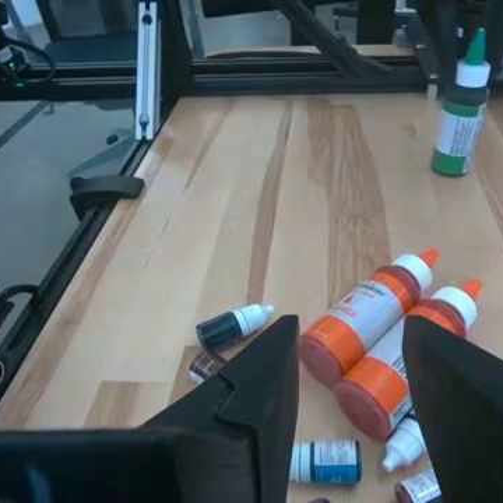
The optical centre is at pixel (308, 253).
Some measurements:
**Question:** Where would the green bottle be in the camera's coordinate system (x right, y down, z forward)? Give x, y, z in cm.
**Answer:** (12.7, -12.1, 36.9)

